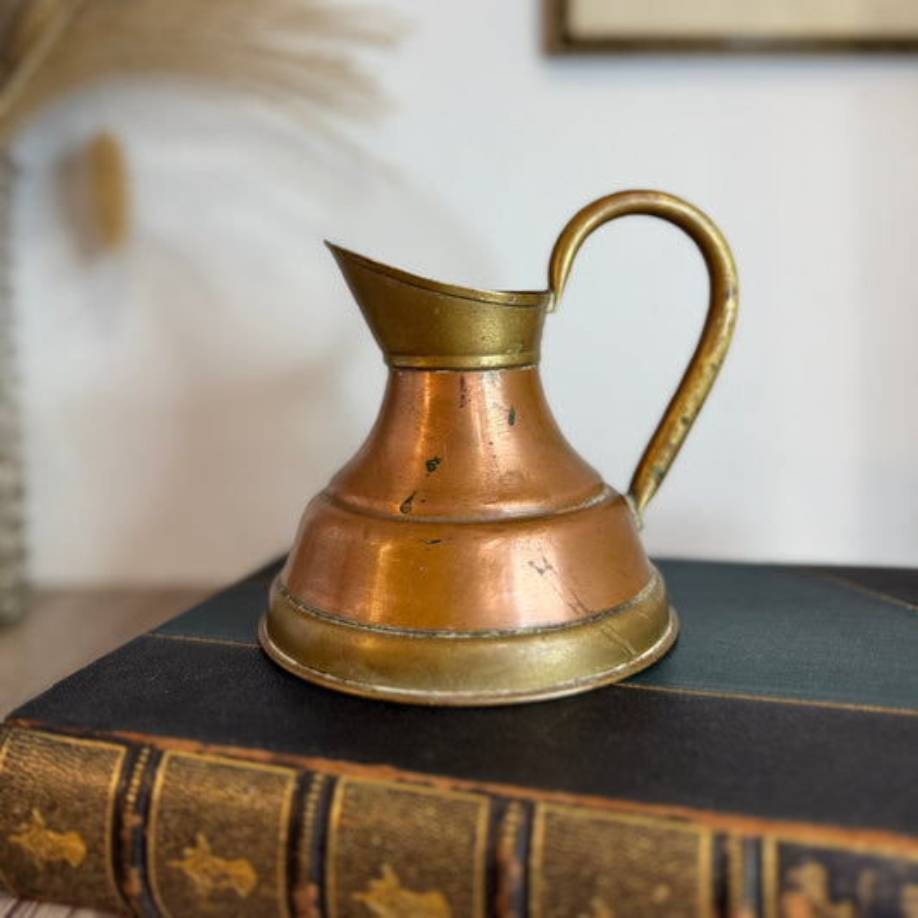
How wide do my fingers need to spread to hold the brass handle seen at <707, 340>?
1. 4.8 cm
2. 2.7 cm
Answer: 1
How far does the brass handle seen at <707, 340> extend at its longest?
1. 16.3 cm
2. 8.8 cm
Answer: 2
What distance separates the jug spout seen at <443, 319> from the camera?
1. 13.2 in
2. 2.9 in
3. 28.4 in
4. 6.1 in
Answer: 1
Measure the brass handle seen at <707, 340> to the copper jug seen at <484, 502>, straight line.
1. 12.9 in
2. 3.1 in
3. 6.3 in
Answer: 2
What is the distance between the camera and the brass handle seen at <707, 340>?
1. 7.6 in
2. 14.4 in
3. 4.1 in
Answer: 2
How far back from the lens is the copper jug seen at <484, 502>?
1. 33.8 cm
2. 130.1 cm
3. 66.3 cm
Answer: 1
